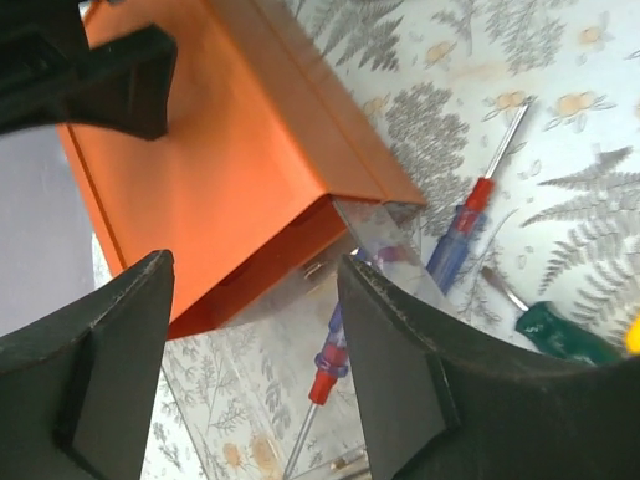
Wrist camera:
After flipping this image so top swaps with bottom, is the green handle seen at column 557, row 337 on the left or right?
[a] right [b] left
a
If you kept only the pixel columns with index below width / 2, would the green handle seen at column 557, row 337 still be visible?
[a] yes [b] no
b
